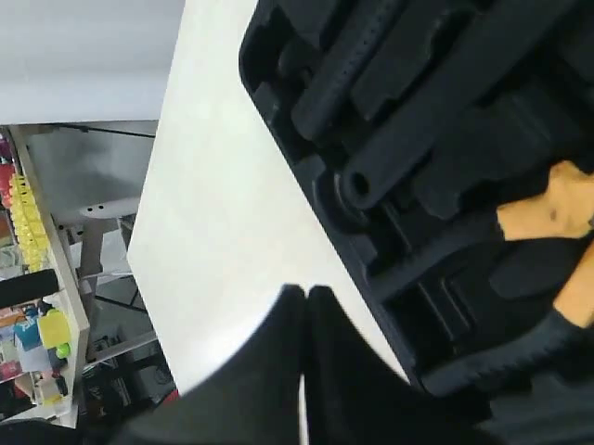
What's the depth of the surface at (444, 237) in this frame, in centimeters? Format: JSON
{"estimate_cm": 17.1}
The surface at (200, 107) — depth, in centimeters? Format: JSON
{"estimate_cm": 35.7}
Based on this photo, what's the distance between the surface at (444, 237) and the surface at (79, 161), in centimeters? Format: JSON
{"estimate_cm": 299.4}
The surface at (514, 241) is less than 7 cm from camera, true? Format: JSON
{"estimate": false}
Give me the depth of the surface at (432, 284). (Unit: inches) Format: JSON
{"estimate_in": 7.8}
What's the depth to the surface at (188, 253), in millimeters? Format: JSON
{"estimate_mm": 435}
